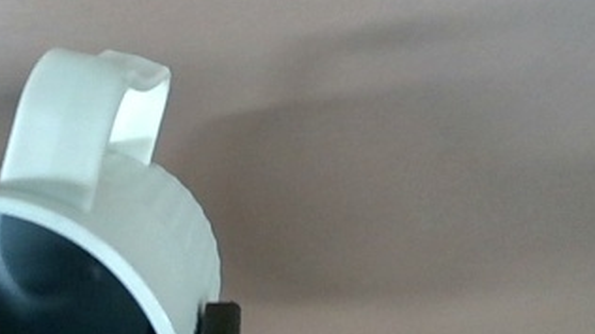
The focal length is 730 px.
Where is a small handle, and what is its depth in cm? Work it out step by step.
Location: (87, 106)
Edges: (66, 201), (106, 52)
Size in pixels = sqrt((106 - 66)^2 + (201 - 52)^2) = 154 px
Physical size: about 3.2 cm
Depth = focal length * physical size / size in pixels = 730 * 3.2 / 154 = 15.2 cm
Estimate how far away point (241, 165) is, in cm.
28.1
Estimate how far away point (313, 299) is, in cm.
28.3
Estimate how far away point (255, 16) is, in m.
0.275
